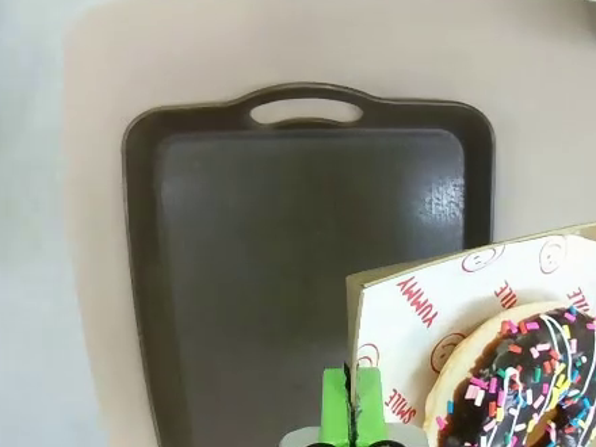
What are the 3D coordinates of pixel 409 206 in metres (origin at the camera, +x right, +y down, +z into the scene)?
(0.088, -0.014, 0.381)

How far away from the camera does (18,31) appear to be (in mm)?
1221

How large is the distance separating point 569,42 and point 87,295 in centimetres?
47.9

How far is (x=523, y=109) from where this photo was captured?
1.199 ft

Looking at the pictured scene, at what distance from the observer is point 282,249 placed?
0.393 meters

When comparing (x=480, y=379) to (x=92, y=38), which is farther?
(x=92, y=38)

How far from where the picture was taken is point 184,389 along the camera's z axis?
1.374ft

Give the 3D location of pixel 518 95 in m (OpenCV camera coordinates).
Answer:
(0.178, -0.107, 0.364)

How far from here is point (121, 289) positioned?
41.3 cm

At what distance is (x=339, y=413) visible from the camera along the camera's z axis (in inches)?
4.79

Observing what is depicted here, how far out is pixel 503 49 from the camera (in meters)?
0.360

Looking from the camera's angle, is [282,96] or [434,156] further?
[434,156]

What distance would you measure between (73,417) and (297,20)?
1504mm

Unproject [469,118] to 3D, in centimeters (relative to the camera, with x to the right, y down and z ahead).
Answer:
(12.8, -8.1, 34.9)

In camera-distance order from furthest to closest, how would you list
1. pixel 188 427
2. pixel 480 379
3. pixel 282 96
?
pixel 188 427 → pixel 282 96 → pixel 480 379

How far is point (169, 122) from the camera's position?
37.1cm

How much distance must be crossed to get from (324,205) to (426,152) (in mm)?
90

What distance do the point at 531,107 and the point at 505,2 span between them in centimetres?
9.2

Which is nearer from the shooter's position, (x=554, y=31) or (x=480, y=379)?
(x=480, y=379)

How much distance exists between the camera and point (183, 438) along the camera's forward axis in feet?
1.393

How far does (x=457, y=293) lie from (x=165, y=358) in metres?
0.321

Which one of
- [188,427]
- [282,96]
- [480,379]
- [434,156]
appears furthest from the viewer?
[188,427]

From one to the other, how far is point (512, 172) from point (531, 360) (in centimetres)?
25.5
